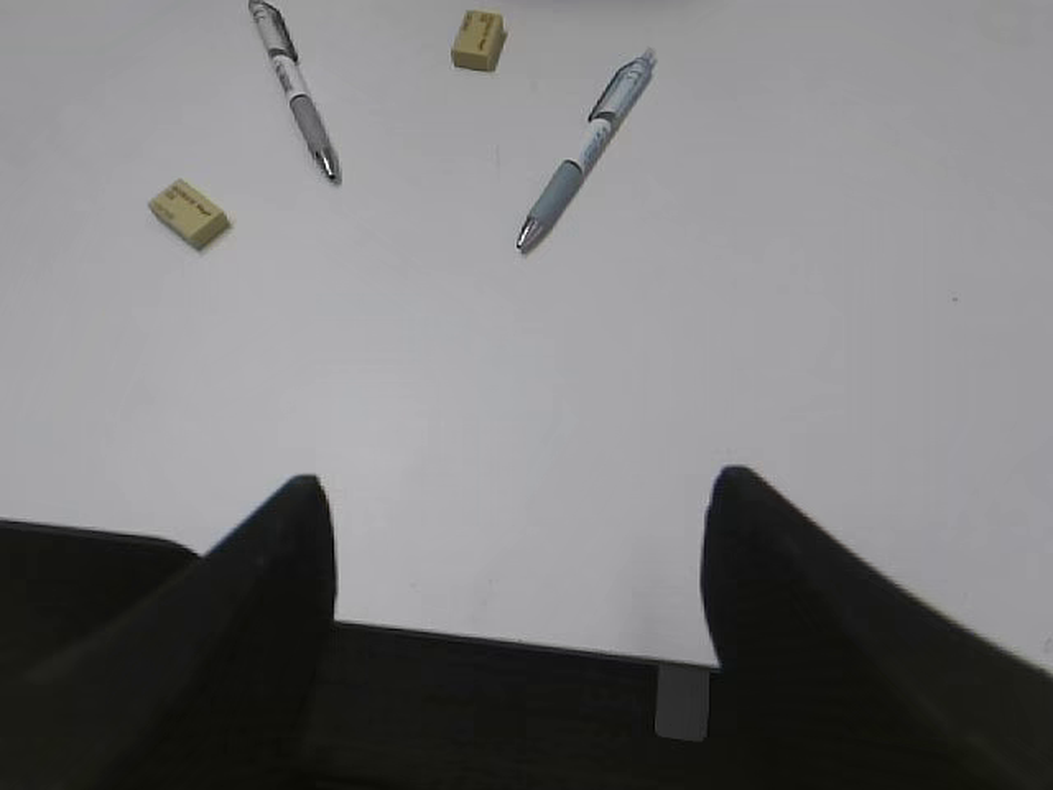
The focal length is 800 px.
Which side of the photo is the eraser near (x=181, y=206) not on, right or left?
right
Suppose a half-photo thumbnail must include the eraser. Which half, right or left, should it show?
left
